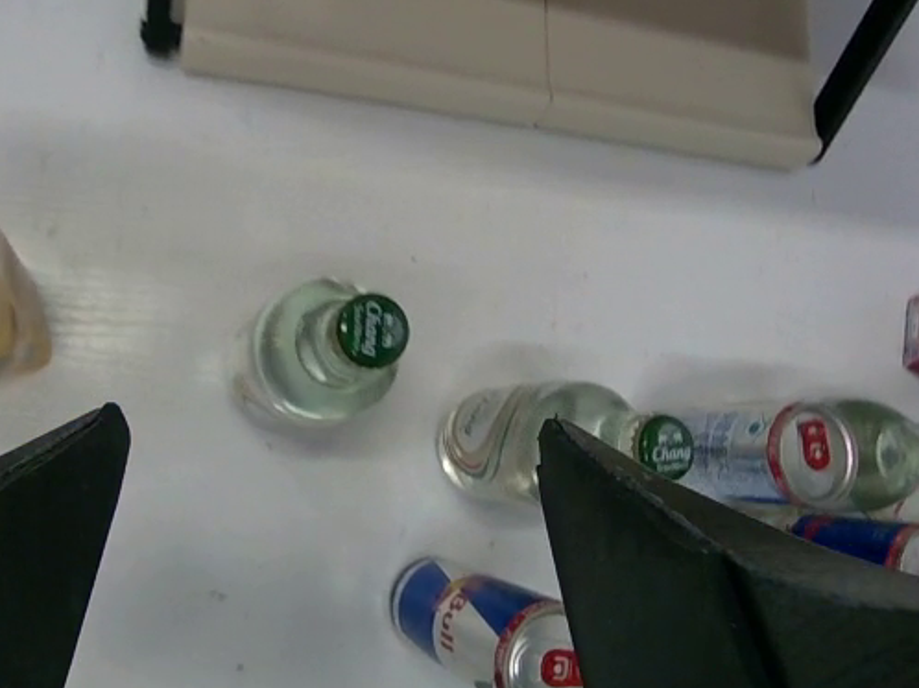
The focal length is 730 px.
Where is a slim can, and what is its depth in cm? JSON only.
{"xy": [491, 629], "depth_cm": 30.9}
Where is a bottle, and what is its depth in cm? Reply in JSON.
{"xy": [486, 445], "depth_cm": 36.7}
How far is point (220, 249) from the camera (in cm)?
41.0
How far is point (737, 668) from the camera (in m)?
0.071
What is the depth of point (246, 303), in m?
0.411
